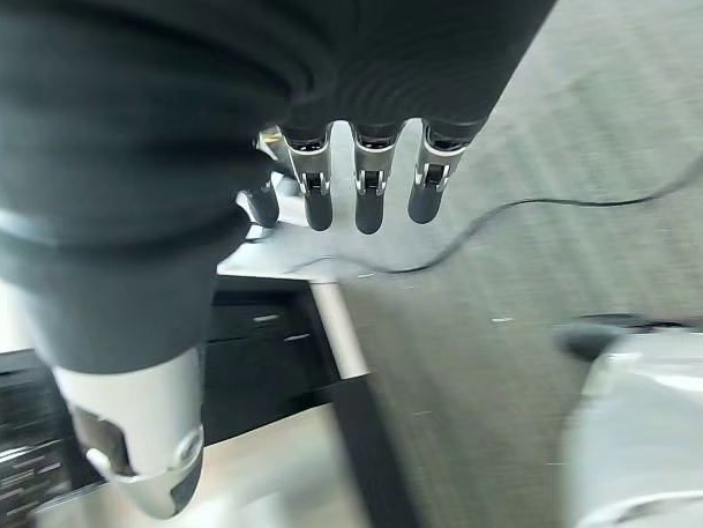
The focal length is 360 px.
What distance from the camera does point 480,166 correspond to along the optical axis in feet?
2.354

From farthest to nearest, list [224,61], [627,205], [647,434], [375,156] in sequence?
[627,205] > [647,434] > [375,156] > [224,61]

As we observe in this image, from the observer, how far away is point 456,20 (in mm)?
63

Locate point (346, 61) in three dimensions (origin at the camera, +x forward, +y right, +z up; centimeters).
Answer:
(6.9, -0.1, 3.7)

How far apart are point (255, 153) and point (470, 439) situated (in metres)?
0.785

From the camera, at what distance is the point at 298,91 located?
6.9 cm

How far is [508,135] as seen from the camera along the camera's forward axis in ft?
2.259

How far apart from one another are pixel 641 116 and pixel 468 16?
68.4 centimetres

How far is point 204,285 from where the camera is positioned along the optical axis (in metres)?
0.066

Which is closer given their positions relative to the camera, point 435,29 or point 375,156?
point 435,29

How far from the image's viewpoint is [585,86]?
2.034ft

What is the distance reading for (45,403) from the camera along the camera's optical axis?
351 millimetres

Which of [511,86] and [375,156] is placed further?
[511,86]

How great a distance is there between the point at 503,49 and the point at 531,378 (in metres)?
0.688

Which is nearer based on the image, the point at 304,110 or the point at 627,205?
the point at 304,110

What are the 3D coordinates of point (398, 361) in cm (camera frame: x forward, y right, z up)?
(82.1, 10.7, -22.2)

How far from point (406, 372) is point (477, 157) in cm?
47.0

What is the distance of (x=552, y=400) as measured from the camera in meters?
0.623

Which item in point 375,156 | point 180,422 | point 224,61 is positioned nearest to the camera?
point 224,61

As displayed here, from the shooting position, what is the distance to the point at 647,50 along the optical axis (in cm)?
57.4

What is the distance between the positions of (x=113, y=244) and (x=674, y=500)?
0.265 metres

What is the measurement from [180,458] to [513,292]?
679mm

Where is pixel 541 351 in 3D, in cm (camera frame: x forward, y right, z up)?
(63.7, 32.9, -15.3)
